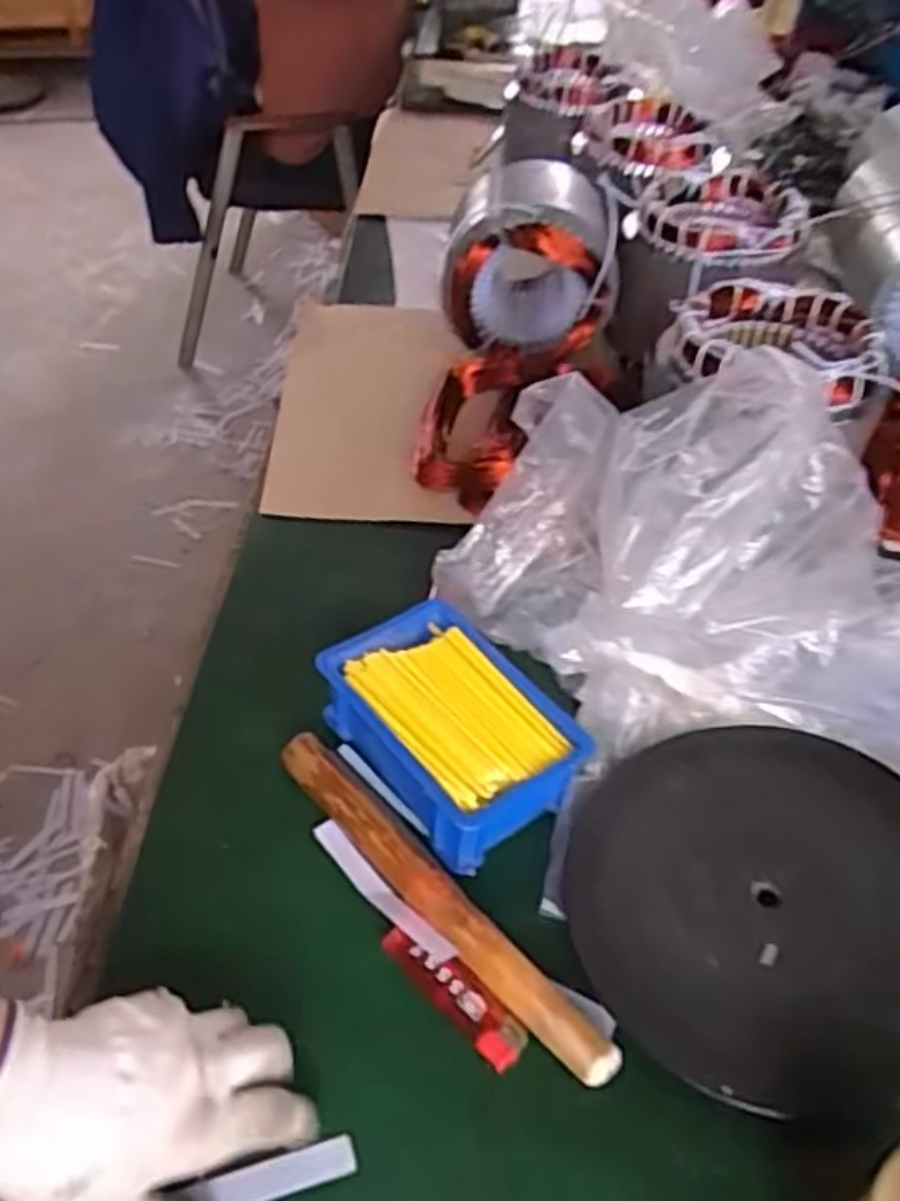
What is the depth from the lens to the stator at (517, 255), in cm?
86.7
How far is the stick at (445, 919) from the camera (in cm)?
48.9
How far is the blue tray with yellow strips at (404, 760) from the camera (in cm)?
54.8
